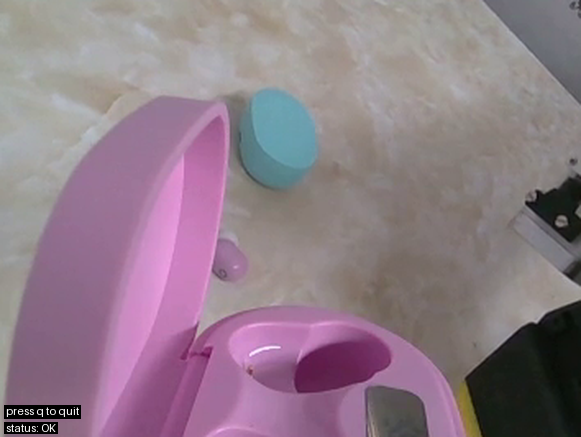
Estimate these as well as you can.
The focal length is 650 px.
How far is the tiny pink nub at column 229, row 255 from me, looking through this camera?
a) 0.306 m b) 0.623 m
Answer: a)
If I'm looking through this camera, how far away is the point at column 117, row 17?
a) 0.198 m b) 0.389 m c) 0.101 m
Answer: b)
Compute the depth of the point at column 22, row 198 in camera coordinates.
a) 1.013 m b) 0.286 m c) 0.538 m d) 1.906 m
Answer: b)
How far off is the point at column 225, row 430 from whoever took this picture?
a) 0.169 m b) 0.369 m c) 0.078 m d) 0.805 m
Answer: c)
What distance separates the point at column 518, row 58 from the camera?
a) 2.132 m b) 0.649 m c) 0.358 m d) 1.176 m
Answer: b)
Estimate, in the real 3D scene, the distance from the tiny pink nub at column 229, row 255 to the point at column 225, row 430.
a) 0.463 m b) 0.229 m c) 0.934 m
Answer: b)
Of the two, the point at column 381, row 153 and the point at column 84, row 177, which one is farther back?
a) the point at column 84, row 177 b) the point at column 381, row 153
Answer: b)
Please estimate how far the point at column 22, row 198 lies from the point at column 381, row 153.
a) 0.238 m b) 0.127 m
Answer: a)
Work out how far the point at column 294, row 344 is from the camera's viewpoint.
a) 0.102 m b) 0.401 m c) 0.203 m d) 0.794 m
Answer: a)
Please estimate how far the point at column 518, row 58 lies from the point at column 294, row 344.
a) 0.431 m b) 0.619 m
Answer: b)
